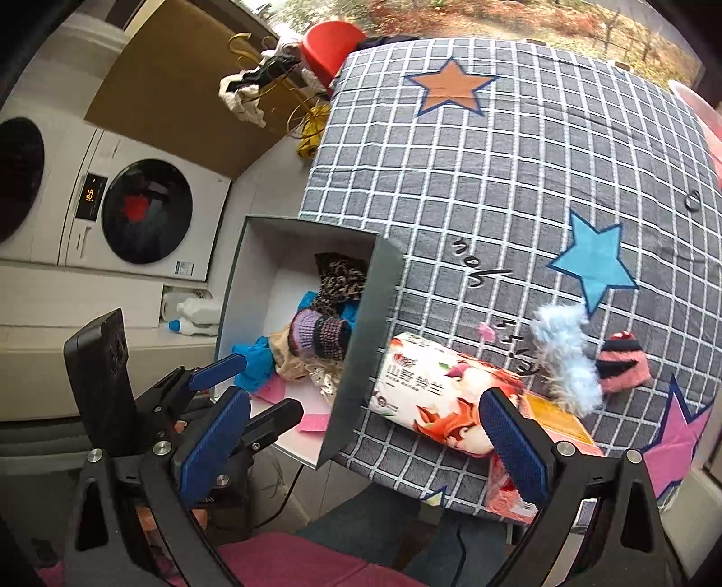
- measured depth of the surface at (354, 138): 387 mm
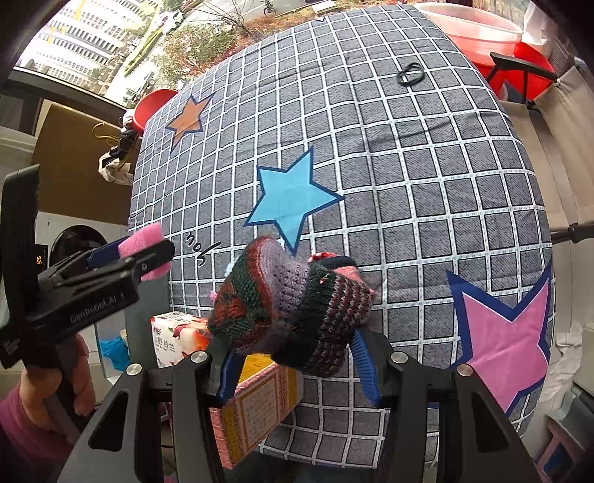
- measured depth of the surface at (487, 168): 173 mm
